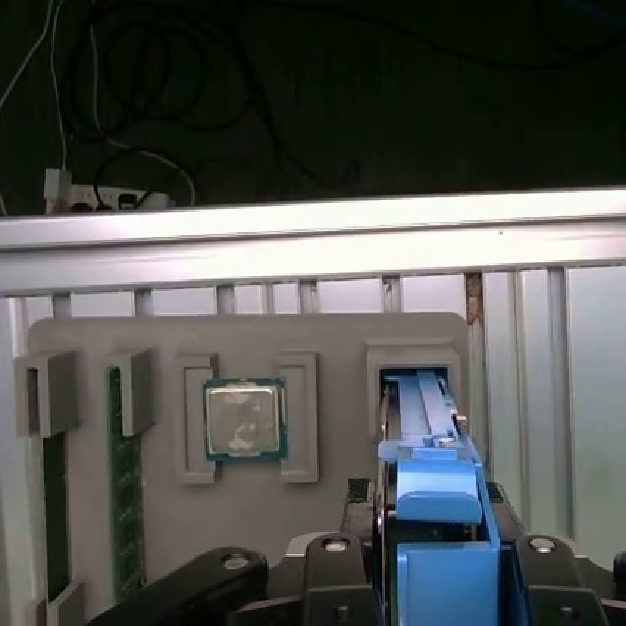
1. If the gripper traveled in a straight line from the camera to each object, which trip would be shorter, the disk or the processor chip located at (x=244, y=419)?
the disk
2. Someone directly behind the camera, looking where it looks, wants to face the disk. Should they turn left or right?
right
3. To push the disk off the nearer of the photo's left and right edges, which side of it do I poke, left or right?
left
4. Would a depth camera at this viewpoint give the disk a greater depth reading than the processor chip located at (x=244, y=419)?
no
